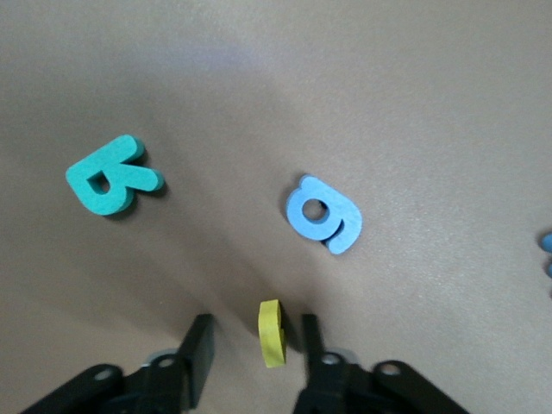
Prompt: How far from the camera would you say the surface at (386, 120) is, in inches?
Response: The camera is 5.5 in from the surface at (386, 120).

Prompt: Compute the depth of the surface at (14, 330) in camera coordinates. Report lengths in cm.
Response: I'd estimate 15.6 cm.

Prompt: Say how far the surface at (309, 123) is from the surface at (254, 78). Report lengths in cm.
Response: It's about 3.0 cm.

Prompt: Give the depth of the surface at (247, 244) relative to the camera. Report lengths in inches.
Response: That's 5.9 in.

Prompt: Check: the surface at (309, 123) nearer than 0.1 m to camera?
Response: nope

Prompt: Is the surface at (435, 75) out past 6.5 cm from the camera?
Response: yep

